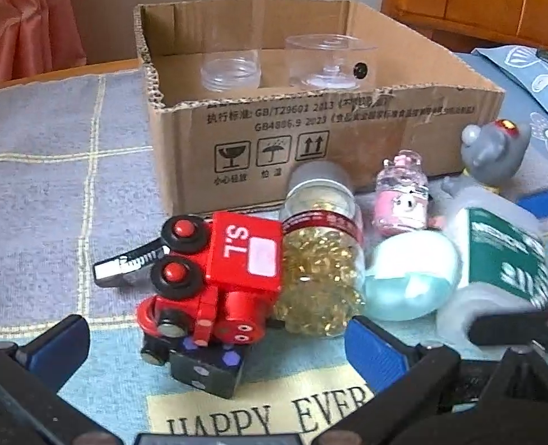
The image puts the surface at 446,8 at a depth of 78.1 centimeters.
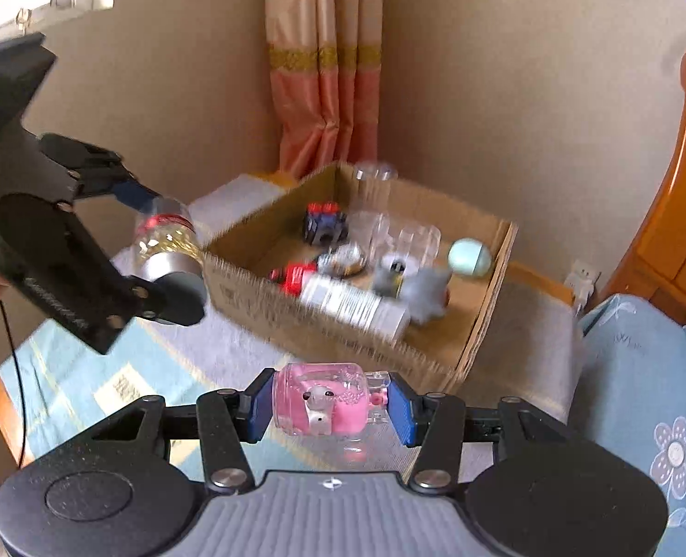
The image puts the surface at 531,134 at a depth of 71.7 centimeters.
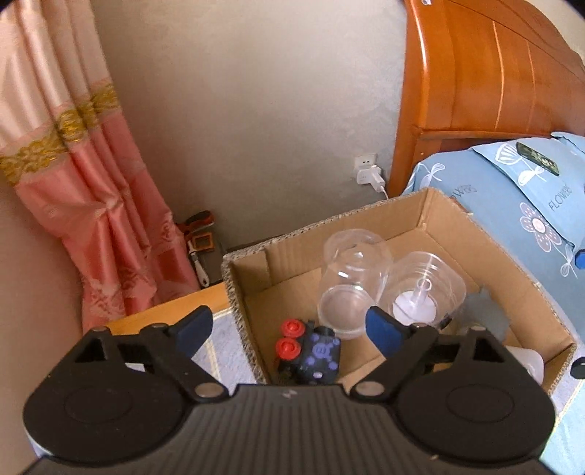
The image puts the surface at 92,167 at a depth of 32.8 centimeters.
